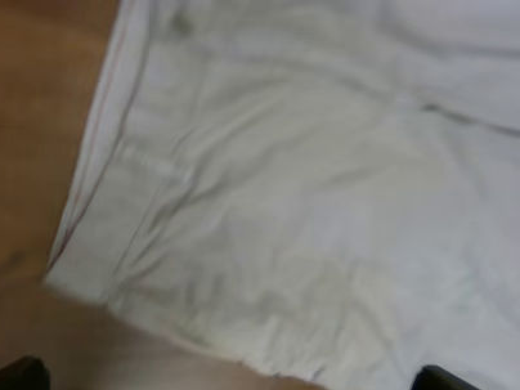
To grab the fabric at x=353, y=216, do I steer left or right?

right

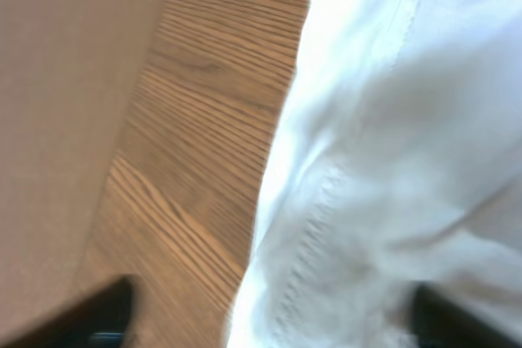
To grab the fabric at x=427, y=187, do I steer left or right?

right

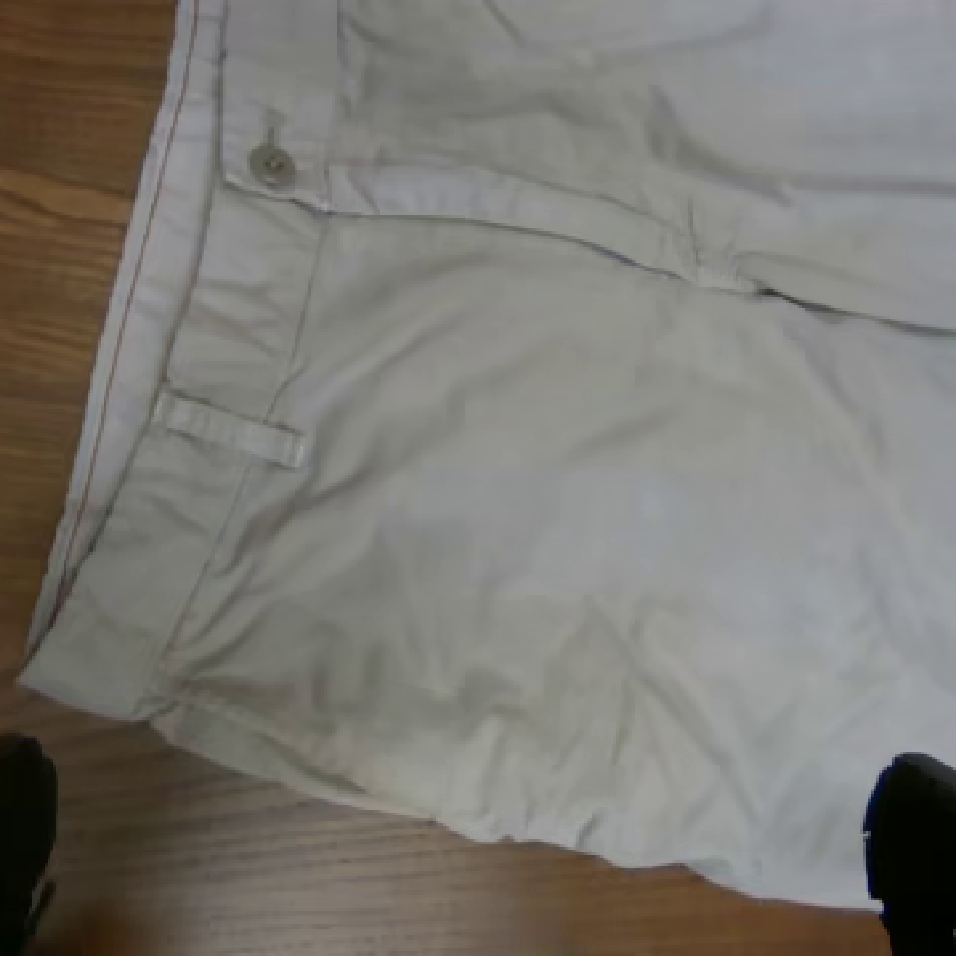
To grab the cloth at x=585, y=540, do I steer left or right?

right

